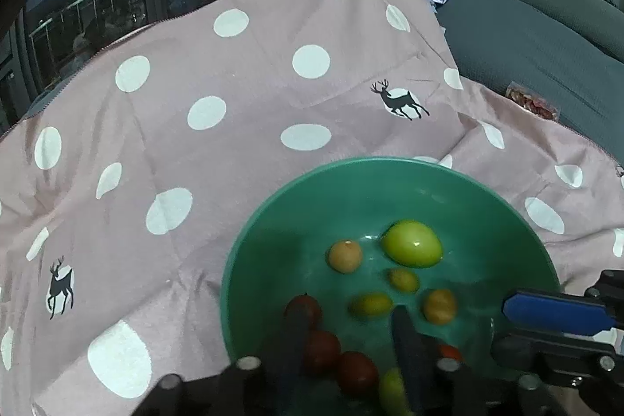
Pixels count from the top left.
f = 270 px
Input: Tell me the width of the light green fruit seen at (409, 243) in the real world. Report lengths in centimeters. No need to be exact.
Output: 5 centimeters
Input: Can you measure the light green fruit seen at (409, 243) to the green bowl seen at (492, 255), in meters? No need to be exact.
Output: 0.07 meters
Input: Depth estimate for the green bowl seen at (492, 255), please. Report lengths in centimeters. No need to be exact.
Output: 20 centimeters
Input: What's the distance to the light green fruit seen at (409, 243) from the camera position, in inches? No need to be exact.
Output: 8 inches
